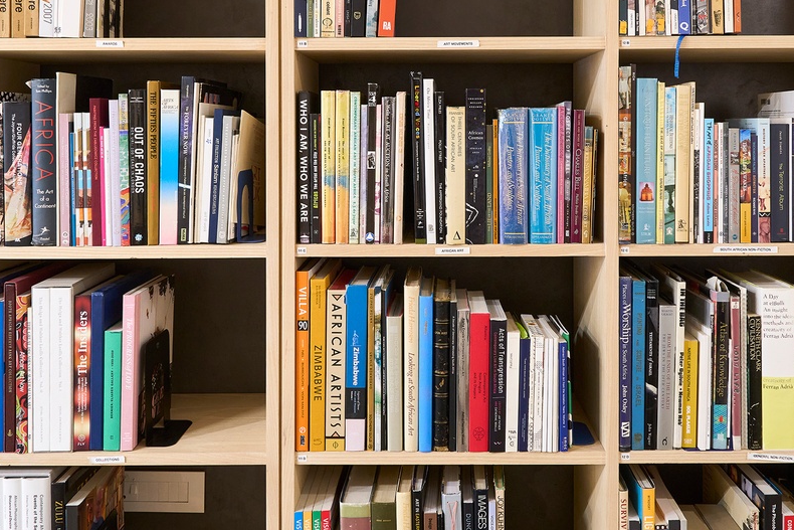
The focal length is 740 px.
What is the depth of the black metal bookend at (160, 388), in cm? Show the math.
Endpoints: (165, 330), (165, 446)
Real span ≈ 25.9 cm
Apparent span = 446 - 330 = 116 px
Depth = focal length × real span / apparent span = 740 × 25.9 / 116 = 165.2 cm
